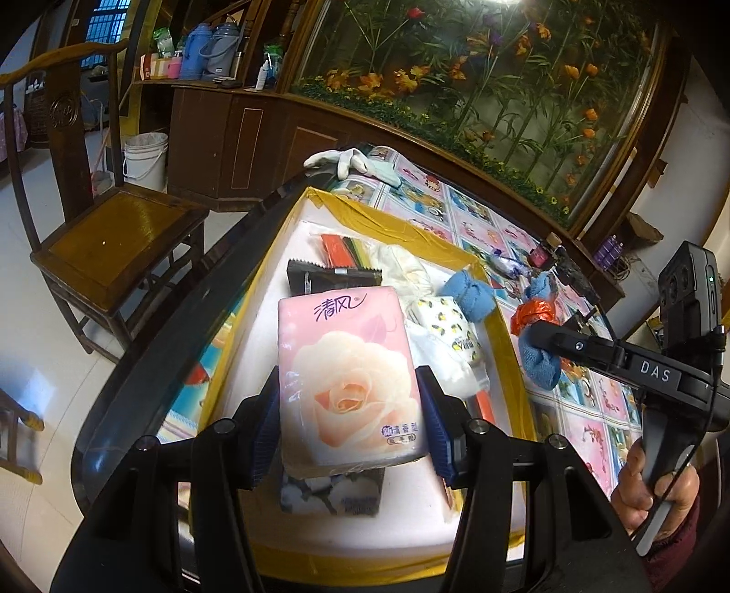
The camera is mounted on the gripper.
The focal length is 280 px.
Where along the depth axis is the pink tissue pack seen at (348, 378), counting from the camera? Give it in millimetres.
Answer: approximately 100 millimetres
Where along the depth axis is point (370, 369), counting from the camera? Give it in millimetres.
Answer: approximately 102 millimetres
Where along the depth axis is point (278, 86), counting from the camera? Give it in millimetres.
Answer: approximately 1088 millimetres
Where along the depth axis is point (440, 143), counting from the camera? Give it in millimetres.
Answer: approximately 1207 millimetres
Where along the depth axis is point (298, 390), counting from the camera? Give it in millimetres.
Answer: approximately 100 millimetres
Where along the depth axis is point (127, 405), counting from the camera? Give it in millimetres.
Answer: approximately 124 millimetres
